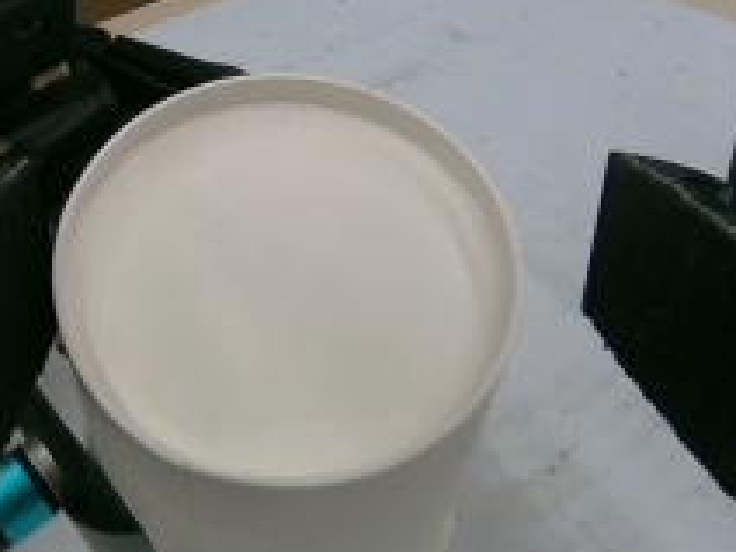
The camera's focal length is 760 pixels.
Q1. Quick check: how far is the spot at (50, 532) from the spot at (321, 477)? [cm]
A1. Approximately 21.7 centimeters.

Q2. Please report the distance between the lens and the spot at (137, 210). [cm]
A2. Approximately 8.8 centimeters.

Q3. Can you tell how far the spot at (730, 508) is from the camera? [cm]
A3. Approximately 25.8 centimeters.

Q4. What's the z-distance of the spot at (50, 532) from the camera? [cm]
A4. Approximately 25.6 centimeters.

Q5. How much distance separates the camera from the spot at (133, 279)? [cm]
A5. Approximately 8.6 centimeters.

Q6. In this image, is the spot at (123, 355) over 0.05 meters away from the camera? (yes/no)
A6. Yes.

